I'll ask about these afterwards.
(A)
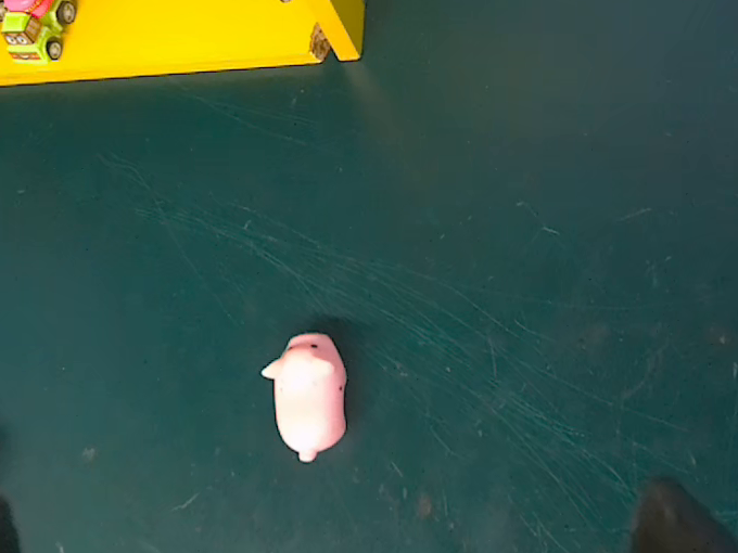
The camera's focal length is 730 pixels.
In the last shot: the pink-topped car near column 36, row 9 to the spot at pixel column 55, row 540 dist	26.5 cm
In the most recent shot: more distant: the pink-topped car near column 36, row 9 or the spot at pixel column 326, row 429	the pink-topped car near column 36, row 9
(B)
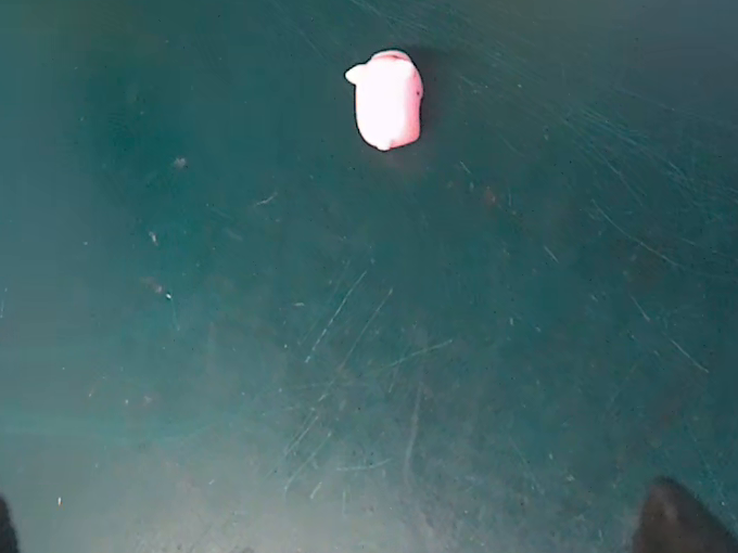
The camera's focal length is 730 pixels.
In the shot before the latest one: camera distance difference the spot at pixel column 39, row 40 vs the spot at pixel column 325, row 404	7.3 cm
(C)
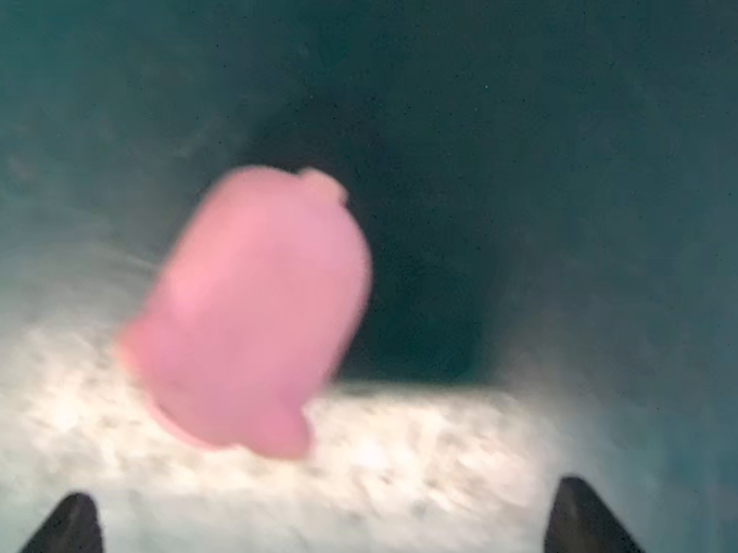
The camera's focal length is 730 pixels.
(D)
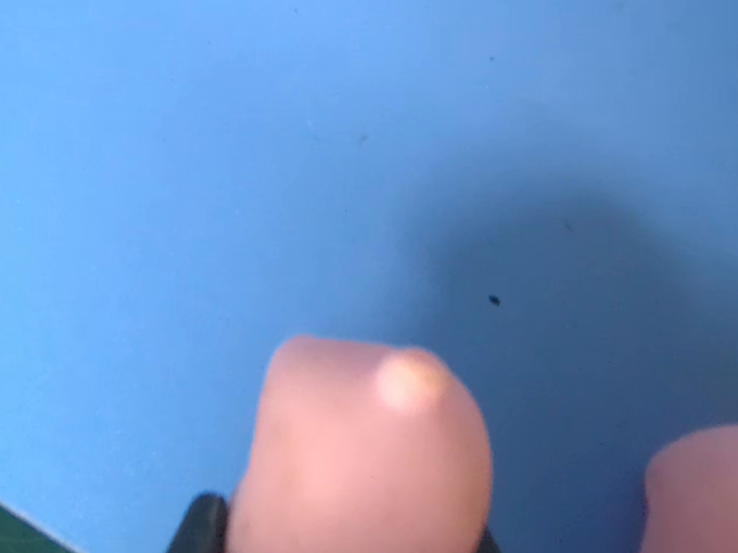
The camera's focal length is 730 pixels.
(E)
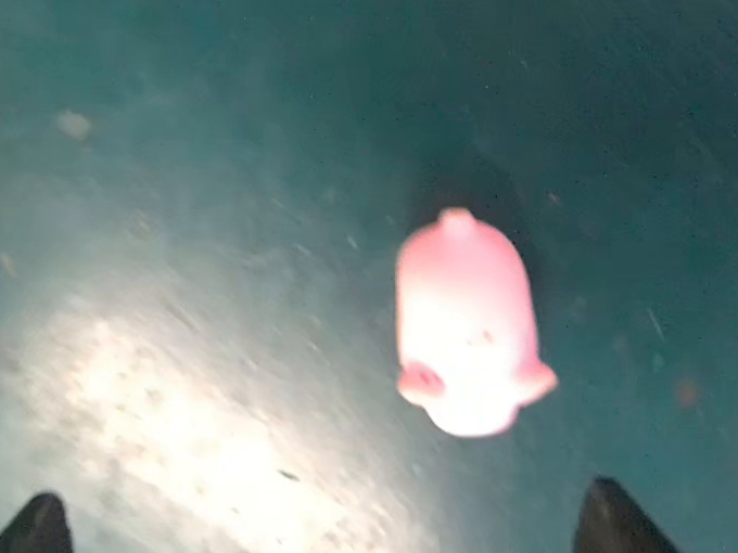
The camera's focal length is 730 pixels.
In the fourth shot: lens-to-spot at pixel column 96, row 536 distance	12.0 cm
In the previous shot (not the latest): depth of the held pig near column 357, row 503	8.3 cm
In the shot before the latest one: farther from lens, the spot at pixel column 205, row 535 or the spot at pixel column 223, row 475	the spot at pixel column 223, row 475
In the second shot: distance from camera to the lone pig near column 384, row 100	32.8 cm
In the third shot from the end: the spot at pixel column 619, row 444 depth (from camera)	14.7 cm
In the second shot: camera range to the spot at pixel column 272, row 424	34.7 cm
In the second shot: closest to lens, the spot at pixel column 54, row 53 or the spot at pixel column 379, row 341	the spot at pixel column 379, row 341
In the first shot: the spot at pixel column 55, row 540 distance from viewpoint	36.7 cm
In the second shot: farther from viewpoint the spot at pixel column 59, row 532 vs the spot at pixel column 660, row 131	the spot at pixel column 59, row 532
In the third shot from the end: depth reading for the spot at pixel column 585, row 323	14.0 cm
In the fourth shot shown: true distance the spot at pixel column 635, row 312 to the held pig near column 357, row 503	6.7 cm
